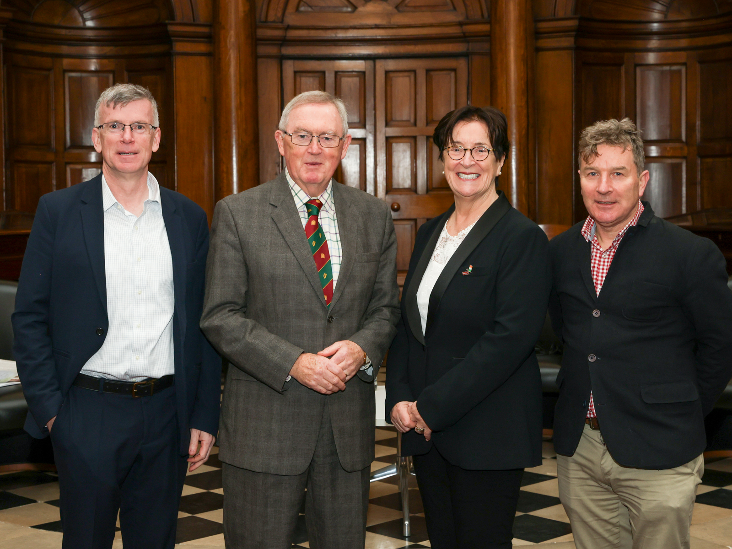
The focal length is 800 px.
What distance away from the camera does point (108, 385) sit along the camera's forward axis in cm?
220

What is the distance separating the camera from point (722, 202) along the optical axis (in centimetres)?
749

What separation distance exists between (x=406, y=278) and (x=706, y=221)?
14.9ft

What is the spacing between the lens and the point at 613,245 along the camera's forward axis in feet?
7.30

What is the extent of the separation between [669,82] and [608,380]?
6.30m

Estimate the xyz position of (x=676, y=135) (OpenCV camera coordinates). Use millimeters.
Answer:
(2977, -1332, 7613)

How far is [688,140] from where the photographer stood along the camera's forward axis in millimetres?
7573

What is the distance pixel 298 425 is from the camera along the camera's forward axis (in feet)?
7.21

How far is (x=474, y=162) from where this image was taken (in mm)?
2249

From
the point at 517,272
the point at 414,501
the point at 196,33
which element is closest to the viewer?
the point at 517,272

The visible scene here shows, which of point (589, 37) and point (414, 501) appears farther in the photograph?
point (589, 37)

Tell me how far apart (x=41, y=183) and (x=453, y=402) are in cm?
673

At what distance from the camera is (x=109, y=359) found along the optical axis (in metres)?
2.21

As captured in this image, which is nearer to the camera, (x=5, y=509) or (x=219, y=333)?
(x=219, y=333)

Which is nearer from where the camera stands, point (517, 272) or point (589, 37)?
point (517, 272)

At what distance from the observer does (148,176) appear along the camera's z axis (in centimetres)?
241

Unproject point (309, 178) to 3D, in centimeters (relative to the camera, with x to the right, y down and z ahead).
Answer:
(-16, -27, 225)

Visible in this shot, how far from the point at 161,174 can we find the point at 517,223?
6.20m

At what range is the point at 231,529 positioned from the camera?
7.29ft

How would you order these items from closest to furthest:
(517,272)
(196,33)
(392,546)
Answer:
1. (517,272)
2. (392,546)
3. (196,33)

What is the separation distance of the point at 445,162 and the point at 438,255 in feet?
0.89

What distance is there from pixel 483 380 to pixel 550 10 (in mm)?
5952

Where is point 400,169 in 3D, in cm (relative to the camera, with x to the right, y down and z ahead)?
(33, -101, 771)
